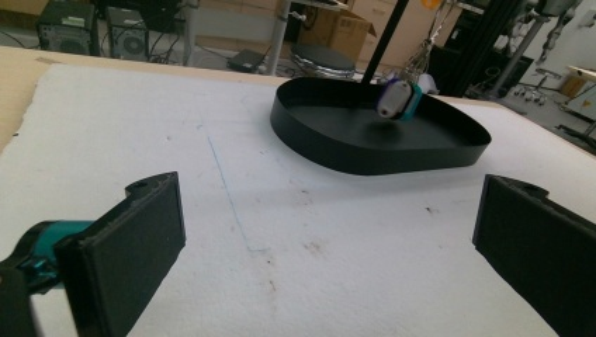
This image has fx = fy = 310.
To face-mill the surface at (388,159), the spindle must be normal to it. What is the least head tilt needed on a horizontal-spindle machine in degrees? 0
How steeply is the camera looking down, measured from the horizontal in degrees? 34
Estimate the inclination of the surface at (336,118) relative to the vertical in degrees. 89
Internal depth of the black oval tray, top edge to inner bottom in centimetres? 3.0
